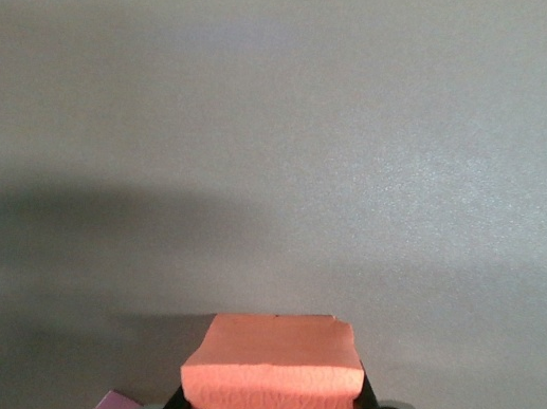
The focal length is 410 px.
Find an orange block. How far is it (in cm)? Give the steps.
Location: (272, 384)
Endpoints: (185, 396), (356, 396)
Size in the image = 356 - 185 = 171 px
Real size ≈ 5.0 cm
Distance from the camera = focal length × real size / size in the image = 410 × 5.0 / 171 = 12.0 cm
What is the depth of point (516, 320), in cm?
19.3
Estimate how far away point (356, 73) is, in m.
0.18
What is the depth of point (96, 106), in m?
0.17
